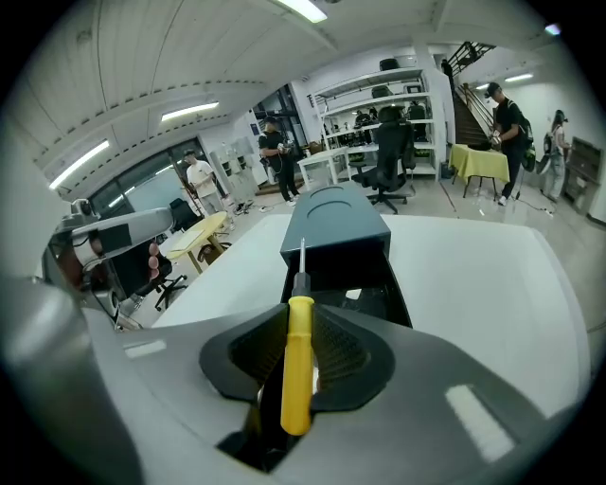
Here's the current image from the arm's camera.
Prompt: If I'm looking through this camera, how far away is the spot at [423, 197]?
Response: About 165.0 centimeters.

Prompt: If I'm looking through this camera, how far away is the spot at [411, 126]?
Response: About 102.2 centimeters.

Prompt: If I'm looking through this camera, how far away is the spot at [266, 296]?
Response: About 23.3 centimeters.

Prompt: If I'm looking through this camera, how far away is the spot at [277, 259]?
Response: About 30.6 centimeters.

